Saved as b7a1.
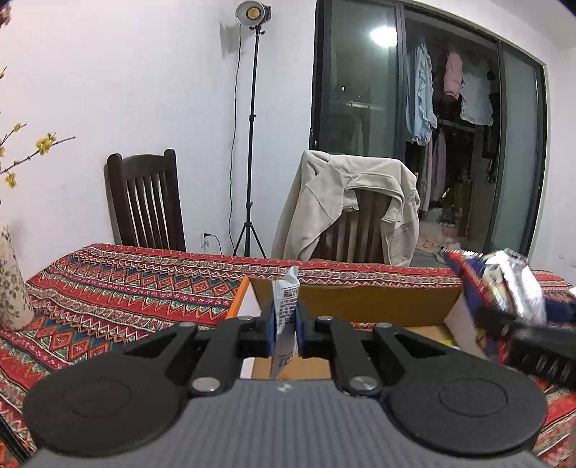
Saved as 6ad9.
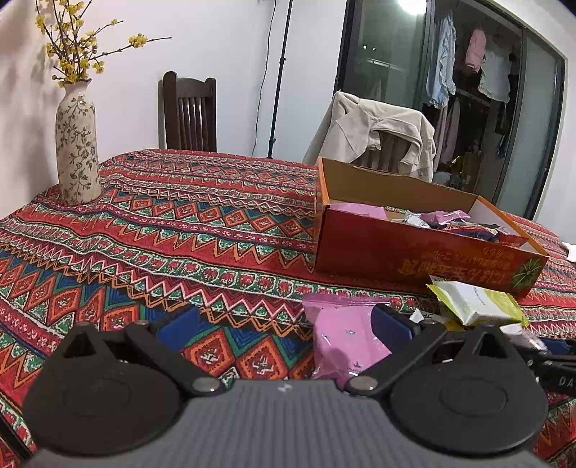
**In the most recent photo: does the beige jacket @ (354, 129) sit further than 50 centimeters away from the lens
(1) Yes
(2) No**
1

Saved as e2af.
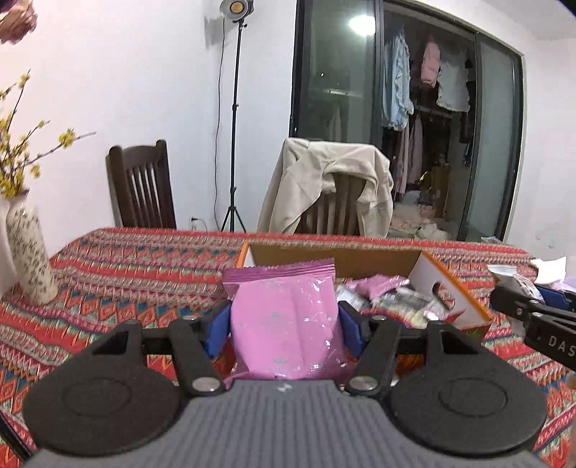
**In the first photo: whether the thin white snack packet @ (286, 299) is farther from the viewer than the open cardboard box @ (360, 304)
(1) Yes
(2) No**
2

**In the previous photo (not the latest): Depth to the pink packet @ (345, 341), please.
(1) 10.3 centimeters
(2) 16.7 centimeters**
2

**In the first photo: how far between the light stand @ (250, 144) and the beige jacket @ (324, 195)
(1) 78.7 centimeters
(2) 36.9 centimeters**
1

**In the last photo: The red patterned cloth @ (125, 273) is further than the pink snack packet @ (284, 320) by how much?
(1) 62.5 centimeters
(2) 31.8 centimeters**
2

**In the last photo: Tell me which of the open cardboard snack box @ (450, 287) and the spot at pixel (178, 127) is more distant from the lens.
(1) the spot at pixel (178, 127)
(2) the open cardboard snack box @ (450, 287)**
1

